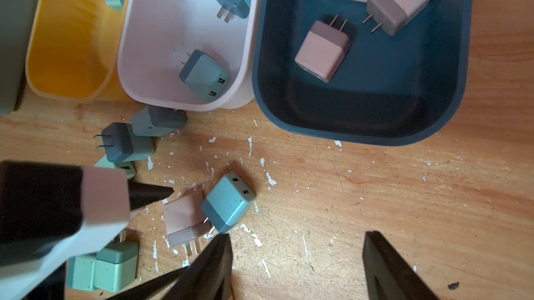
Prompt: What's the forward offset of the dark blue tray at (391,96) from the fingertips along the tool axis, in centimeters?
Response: Still 14.7 cm.

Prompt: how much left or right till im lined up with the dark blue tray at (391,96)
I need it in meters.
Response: Estimate: 0.094 m right.

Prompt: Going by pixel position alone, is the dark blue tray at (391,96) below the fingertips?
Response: No.

